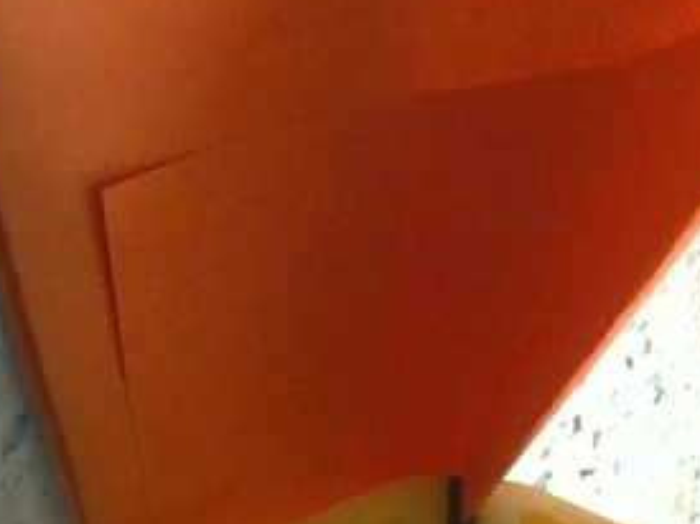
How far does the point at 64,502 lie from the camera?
0.088 m

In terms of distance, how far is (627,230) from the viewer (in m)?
0.098

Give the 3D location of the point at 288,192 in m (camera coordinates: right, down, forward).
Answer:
(-0.005, -0.006, 0.091)

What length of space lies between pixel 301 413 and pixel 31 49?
44mm

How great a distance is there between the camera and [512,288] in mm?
102

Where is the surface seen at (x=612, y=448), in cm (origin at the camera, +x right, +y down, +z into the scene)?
(4.1, 2.9, 15.5)

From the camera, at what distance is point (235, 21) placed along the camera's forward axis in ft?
0.271

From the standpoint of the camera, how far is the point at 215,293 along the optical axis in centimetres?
8.9

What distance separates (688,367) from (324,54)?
0.347 ft

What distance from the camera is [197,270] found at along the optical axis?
8.7 cm

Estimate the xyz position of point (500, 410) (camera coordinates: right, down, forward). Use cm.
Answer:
(1.6, 1.5, 10.4)

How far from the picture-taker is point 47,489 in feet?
0.284

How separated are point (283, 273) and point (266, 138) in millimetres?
13

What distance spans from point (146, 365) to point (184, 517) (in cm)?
1.6

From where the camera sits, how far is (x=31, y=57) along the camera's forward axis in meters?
0.073

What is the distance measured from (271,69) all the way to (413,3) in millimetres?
16

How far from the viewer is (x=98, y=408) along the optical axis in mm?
85
